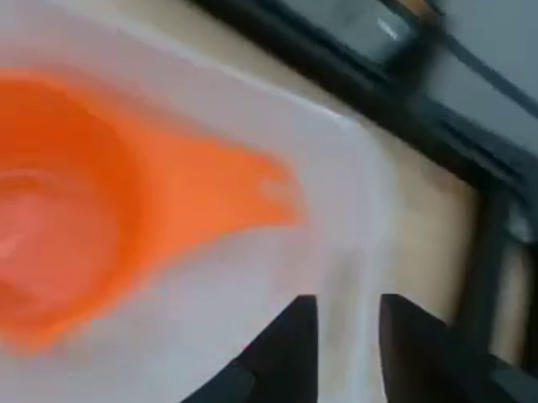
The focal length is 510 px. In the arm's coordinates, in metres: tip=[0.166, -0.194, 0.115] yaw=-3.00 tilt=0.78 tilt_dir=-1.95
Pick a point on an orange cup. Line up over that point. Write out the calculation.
Orange cup: pixel (10, 233)
Spot straight below the gripper: (187, 349)
Gap right in the image ~ -0.074 m
Gap up in the image ~ 0.041 m
Image right, in the arm's axes = (cos(yaw), sin(yaw)) = (cos(-3.00), sin(-3.00)) = (-0.990, -0.141)
Image up, in the arm's axes = (-sin(yaw), cos(yaw)) = (0.141, -0.990)
Move = gap right * image right + gap up * image up = -0.074 * (-0.990, -0.141) + 0.041 * (0.141, -0.990) = (0.079, -0.030) m
Target = tip + move = (0.166, -0.194) + (0.079, -0.030) = (0.245, -0.224) m
Distance to move = sqrt(0.079**2 + (-0.030)**2) = 0.085 m
Lined up before the move (within 0.02 m)? 0.085 >= 0.02, so no
